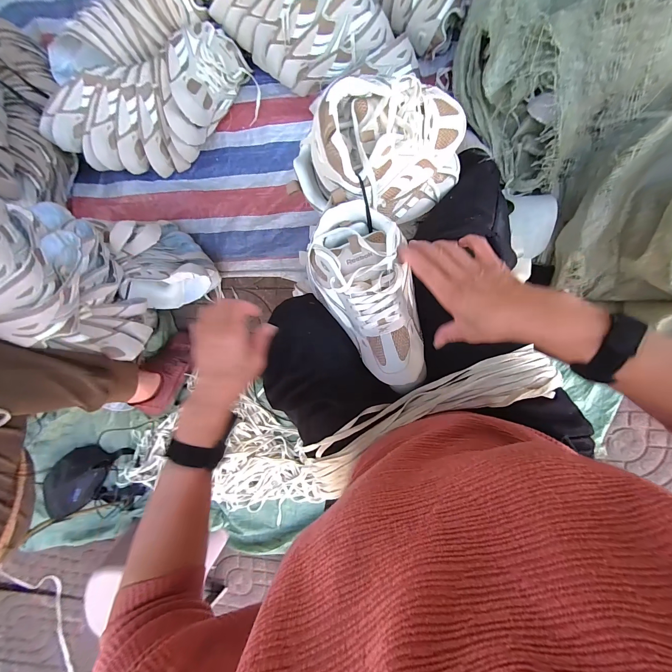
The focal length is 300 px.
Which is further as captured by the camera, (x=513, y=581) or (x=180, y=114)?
(x=180, y=114)

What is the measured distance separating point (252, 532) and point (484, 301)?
0.895 m

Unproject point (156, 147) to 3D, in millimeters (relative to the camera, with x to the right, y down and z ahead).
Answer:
(-433, -455, 732)

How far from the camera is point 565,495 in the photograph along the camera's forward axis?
0.637 ft

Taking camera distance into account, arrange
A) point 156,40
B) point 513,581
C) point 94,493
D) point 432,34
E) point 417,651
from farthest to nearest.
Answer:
1. point 94,493
2. point 156,40
3. point 432,34
4. point 513,581
5. point 417,651

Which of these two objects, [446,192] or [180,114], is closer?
[446,192]

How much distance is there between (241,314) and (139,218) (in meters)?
0.700

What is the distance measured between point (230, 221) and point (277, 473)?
2.297ft

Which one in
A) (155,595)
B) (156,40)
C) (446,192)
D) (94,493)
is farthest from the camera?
(94,493)

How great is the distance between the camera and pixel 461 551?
0.187m

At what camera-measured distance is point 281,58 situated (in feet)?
2.218

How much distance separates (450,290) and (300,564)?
29.5cm

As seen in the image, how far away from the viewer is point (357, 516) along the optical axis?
9.24 inches

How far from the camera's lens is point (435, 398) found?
0.420 meters

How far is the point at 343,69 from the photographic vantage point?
0.664 m

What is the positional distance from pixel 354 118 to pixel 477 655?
18.70 inches

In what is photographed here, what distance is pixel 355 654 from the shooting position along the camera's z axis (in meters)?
0.162

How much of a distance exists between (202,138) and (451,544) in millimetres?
907

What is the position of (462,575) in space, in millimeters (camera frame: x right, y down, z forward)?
(73, 138, 175)

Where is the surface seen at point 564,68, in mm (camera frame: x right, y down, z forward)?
(373, -436, 495)

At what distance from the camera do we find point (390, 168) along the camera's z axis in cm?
39.2

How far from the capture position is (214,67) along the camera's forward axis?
665 millimetres

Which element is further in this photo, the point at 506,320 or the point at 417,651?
the point at 506,320
